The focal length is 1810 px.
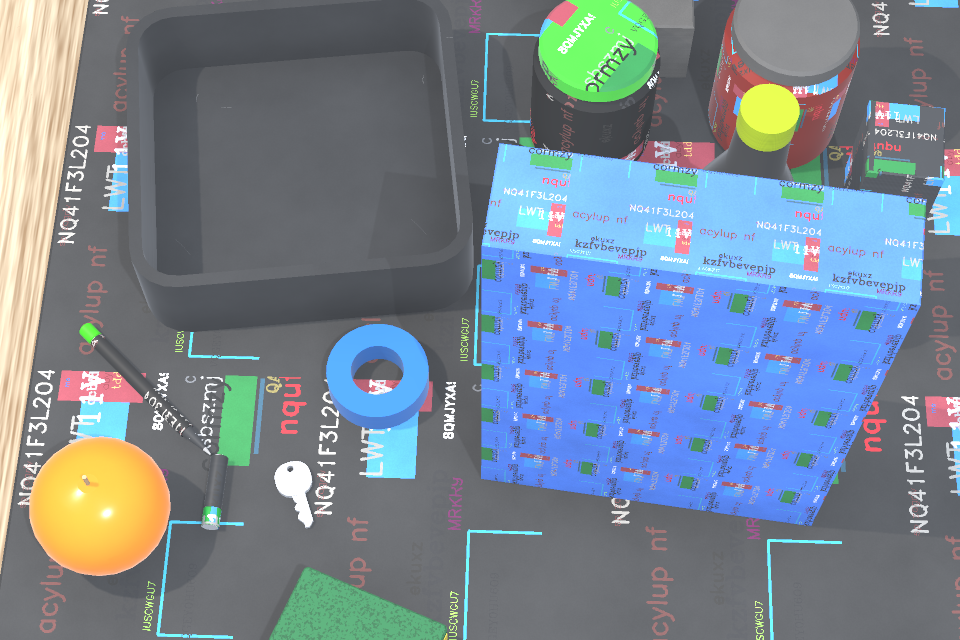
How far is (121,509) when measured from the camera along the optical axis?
99.6 cm

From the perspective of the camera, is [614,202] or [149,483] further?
[149,483]

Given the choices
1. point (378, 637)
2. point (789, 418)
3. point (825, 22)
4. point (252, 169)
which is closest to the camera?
point (789, 418)

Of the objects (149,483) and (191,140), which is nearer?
(149,483)

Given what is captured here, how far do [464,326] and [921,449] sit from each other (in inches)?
11.25

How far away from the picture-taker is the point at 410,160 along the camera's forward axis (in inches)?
45.92

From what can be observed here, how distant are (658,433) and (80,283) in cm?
39.0

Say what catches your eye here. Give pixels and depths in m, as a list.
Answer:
- pen (141,385): 1.091 m
- box (686,329): 0.853 m

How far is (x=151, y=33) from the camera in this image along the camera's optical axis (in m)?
1.149

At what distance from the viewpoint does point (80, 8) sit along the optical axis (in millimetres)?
2084

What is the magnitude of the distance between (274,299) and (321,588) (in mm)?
182

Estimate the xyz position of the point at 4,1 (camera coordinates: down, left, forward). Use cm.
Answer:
(-36.8, 54.9, 208.9)

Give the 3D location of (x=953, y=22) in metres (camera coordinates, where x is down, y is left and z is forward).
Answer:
(-0.200, -0.319, 1.217)

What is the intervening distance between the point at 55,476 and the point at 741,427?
378mm

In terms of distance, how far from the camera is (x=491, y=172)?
1166 mm

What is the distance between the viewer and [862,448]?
1.083m

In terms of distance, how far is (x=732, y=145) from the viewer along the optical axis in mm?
944

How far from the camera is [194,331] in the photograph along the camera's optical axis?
111.6 cm
